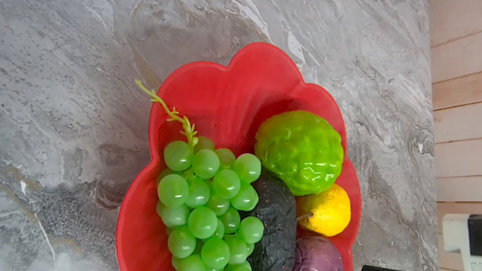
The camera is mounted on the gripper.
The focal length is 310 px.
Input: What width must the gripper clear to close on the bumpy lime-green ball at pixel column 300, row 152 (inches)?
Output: 2.9 in
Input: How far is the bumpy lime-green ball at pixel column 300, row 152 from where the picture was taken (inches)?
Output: 9.6 in
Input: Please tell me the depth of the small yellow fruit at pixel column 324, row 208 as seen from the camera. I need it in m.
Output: 0.275 m
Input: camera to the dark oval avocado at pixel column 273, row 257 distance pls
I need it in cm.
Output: 24.4 cm
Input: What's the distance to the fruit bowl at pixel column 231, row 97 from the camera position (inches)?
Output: 9.8 in
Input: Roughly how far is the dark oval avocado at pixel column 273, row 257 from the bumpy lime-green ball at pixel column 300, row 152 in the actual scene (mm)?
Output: 82 mm
